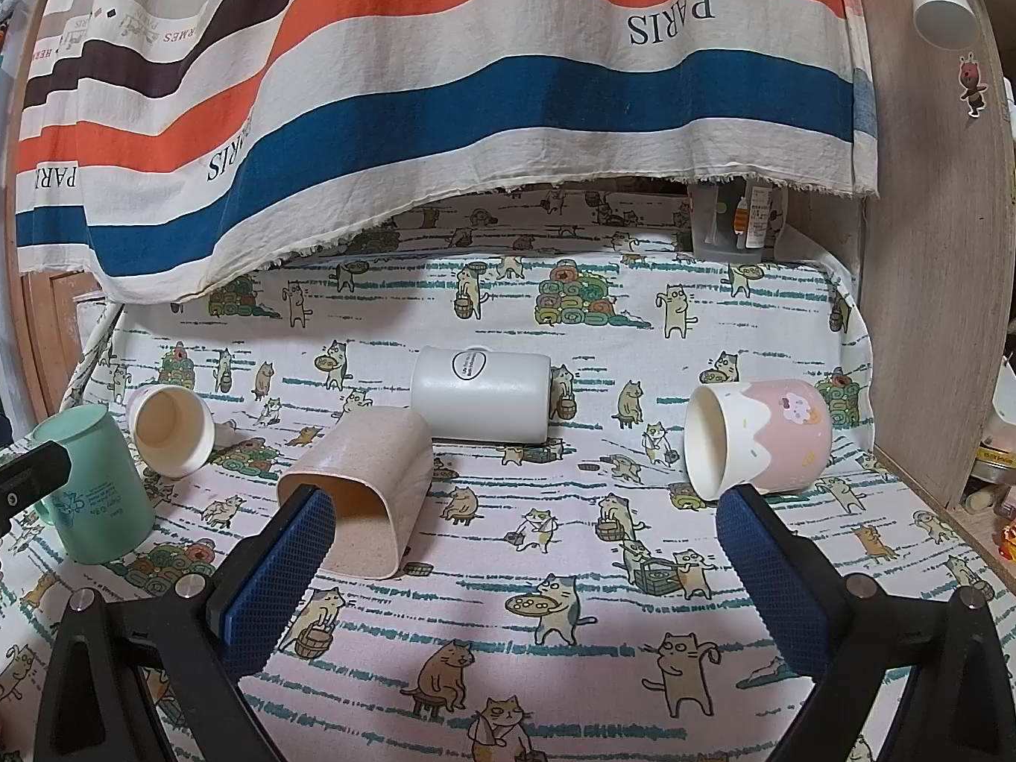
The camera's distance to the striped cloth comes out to 30 cm.
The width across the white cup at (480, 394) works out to 11 cm.
